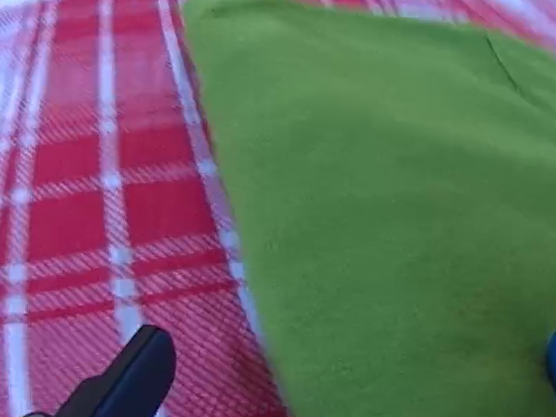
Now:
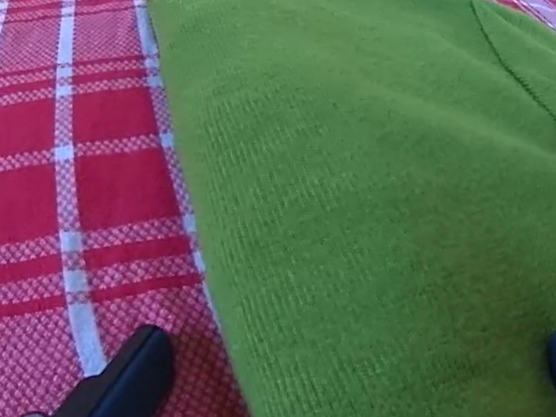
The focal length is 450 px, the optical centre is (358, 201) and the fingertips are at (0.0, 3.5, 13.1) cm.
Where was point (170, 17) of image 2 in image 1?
[203, 59]
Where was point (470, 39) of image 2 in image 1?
[486, 67]
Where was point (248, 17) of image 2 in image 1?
[278, 54]
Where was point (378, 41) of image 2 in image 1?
[400, 73]
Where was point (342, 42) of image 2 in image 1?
[366, 75]
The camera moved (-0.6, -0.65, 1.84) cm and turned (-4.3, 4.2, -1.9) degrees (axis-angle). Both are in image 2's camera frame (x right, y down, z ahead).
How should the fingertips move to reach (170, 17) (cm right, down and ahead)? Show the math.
In image 1: (203, 59)
Lens distortion: too large to triangulate
Depth by eye ≈ 16.2 cm
Right of the camera ≈ -7.7 cm
Down from the camera ≈ -7.5 cm
Offset = (right, down, depth) − fingertips = (-7.7, -7.5, 16.2) − (0.0, 3.5, 13.1) = (-7.7, -11.0, 3.1) cm
Between the fingers? no
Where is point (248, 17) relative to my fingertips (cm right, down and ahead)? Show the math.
In image 1: (278, 54)
Lens distortion: too large to triangulate
Depth by eye ≈ 15.5 cm
Right of the camera ≈ -4.1 cm
Down from the camera ≈ -6.9 cm
Offset = (right, down, depth) − fingertips = (-4.1, -6.9, 15.5) − (0.0, 3.5, 13.1) = (-4.1, -10.4, 2.4) cm
Between the fingers? no
